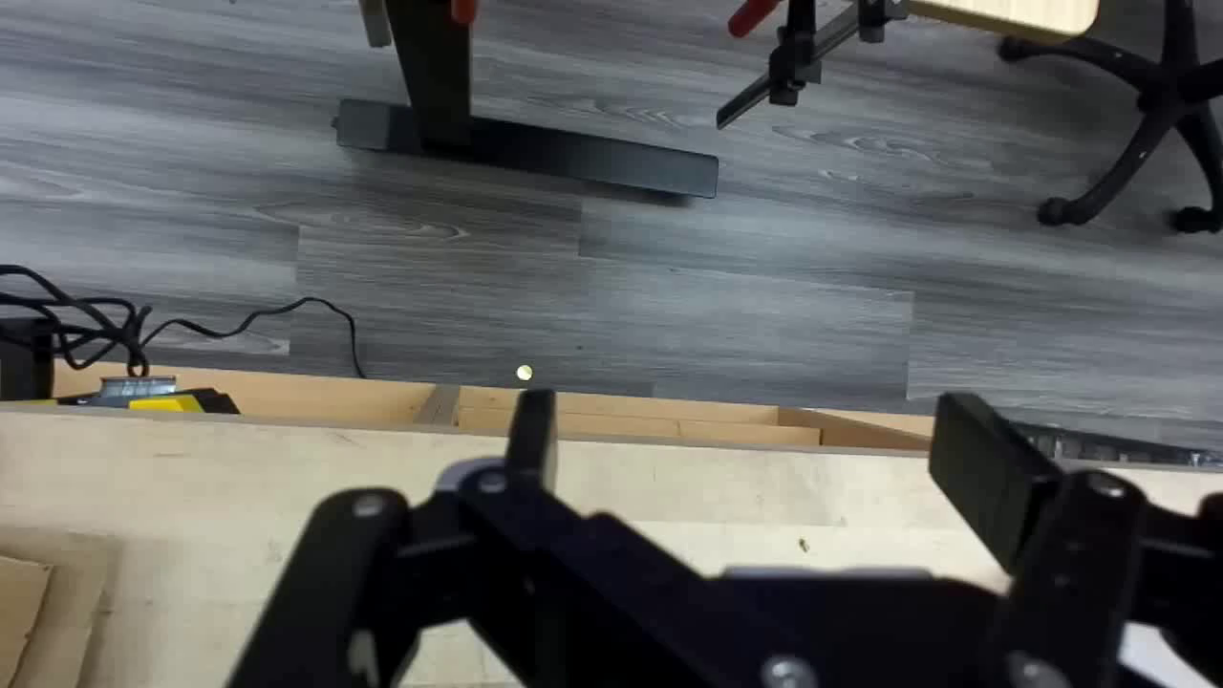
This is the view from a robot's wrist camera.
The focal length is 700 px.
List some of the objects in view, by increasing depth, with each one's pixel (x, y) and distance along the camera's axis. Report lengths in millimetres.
brown cardboard piece: [53, 655], 337 mm
light wooden board: [205, 513], 362 mm
black metal desk leg: [434, 51], 858 mm
black office chair base: [1176, 91], 1458 mm

